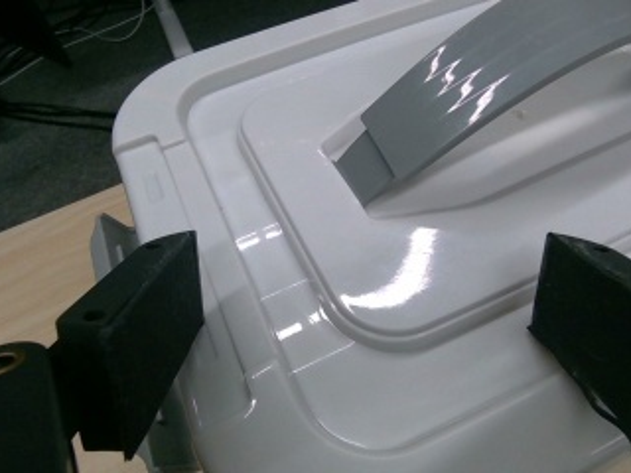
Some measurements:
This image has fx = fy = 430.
For my depth test, please say which of point (16, 190) and point (168, 225) is the farther object.
Answer:
Point (16, 190)
What's the 3D distance point (166, 184) to point (168, 225)?
Answer:
About 19 millimetres
What depth does the camera see point (140, 357) at?
Answer:
About 72 millimetres
